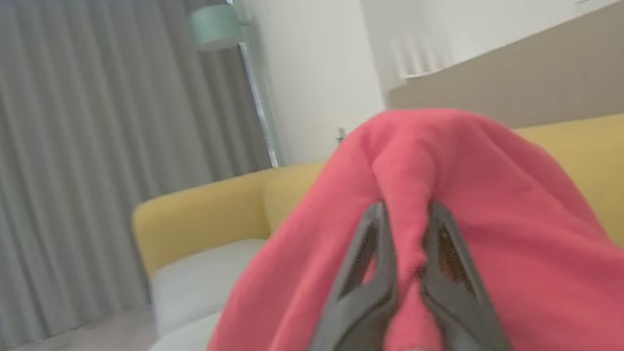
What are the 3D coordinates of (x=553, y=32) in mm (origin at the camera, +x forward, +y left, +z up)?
(1060, -531, 319)

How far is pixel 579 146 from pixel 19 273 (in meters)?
3.317

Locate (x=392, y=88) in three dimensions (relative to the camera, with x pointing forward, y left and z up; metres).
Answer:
(1.888, -0.300, 0.326)

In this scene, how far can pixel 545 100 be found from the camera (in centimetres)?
113.6

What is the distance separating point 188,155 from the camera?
3.568m

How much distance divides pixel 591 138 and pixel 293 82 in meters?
2.225

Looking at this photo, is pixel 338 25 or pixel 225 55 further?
pixel 225 55

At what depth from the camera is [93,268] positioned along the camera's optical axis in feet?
11.051

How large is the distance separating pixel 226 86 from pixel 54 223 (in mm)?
1340

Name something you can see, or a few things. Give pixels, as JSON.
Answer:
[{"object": "cloth", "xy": [573, 322]}]

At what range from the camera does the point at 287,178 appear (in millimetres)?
2338

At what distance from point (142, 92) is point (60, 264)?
1.157 metres

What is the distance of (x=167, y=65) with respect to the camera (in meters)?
3.555

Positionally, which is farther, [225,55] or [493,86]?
[225,55]

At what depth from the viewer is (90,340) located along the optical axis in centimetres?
295.0

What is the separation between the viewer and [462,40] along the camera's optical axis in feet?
5.828

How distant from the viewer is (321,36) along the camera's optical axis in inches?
91.09

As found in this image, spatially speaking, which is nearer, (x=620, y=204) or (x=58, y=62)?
(x=620, y=204)
